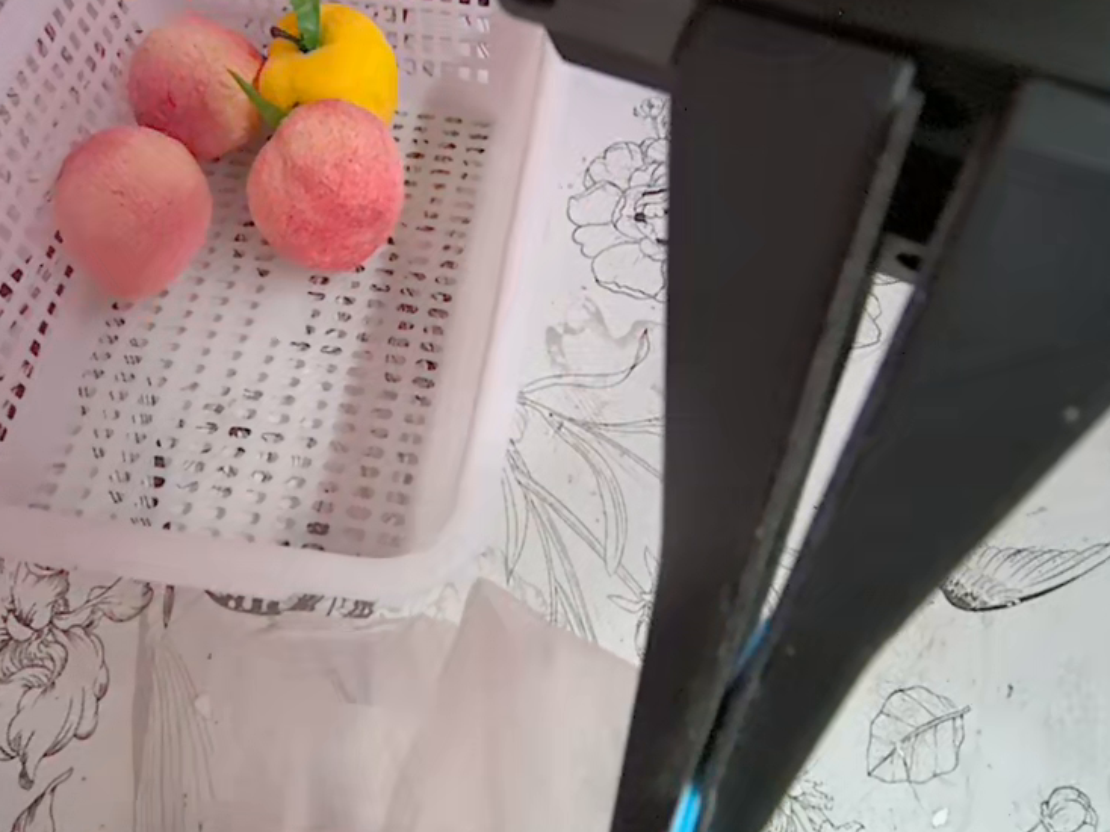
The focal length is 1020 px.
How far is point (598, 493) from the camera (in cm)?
46.6
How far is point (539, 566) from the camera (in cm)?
44.8
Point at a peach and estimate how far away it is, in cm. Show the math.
Location: (135, 191)
Edges: (75, 263), (188, 149)
Size in the image = sqrt((188 - 75)^2 + (263 - 149)^2) = 161 px
True size: about 7.1 cm
Distance = focal length * true size / size in the image = 1020 * 7.1 / 161 = 45.0 cm
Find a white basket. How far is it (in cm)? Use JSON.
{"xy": [256, 430], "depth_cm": 47.7}
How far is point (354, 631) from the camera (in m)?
0.433
